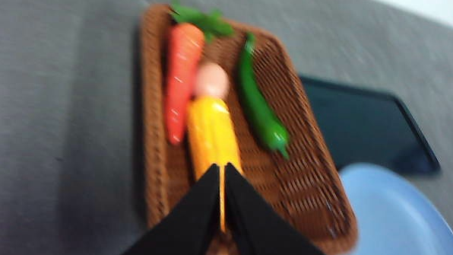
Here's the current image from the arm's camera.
How far away is the basket at (x=308, y=189) from the hand's fingertips? 265 millimeters
Need the left-right offset of the corn at (x=211, y=136) wrt the fingertips. left: 11 millimeters
How much left-right adjustment before the fingers are lined up with the carrot at (x=181, y=80)? left: 45 millimeters
How much more forward travel do the fingers need to be level with the corn at (x=211, y=136)? 185 millimeters
